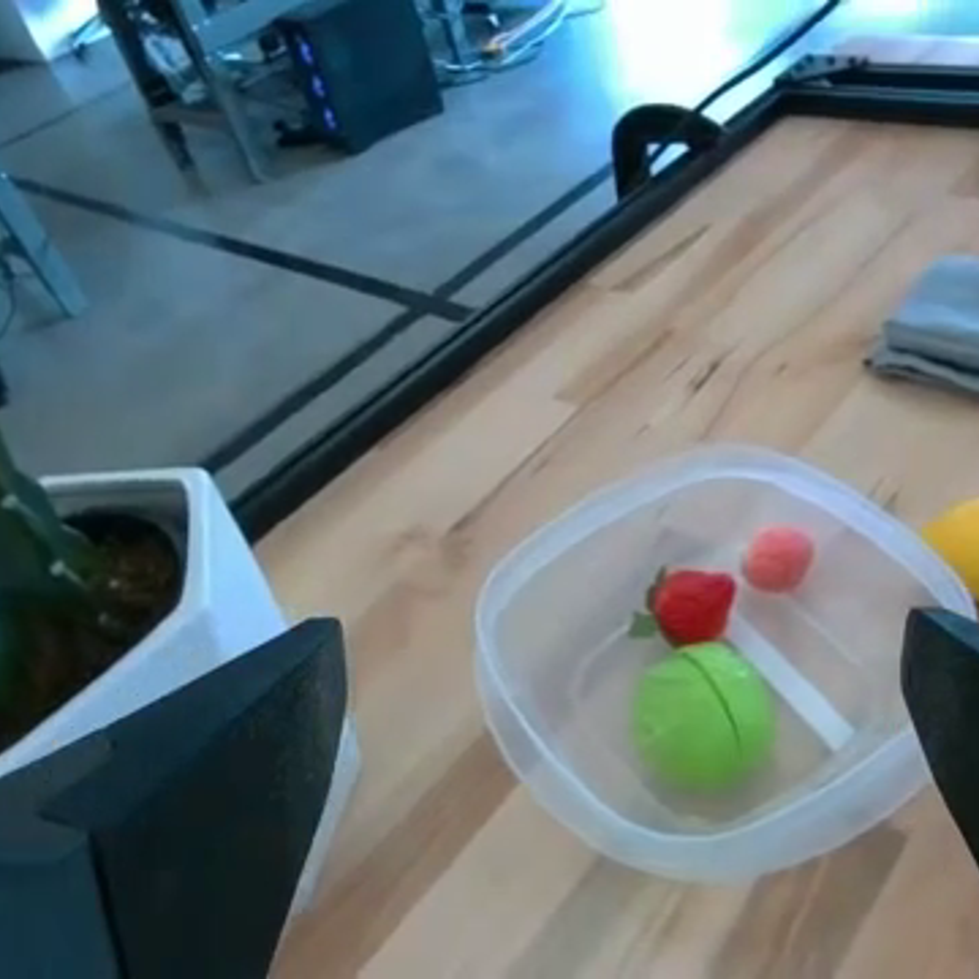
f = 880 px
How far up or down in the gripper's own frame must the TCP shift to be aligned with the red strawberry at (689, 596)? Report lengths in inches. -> Down 4.2 inches.
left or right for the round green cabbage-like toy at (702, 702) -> Right.
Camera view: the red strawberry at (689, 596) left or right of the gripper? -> Right.
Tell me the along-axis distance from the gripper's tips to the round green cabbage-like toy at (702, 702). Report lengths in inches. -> 6.7 inches.
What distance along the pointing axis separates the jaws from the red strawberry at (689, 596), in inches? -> 9.2 inches.
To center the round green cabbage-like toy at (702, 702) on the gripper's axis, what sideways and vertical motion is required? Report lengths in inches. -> Right 1.9 inches, down 4.7 inches.
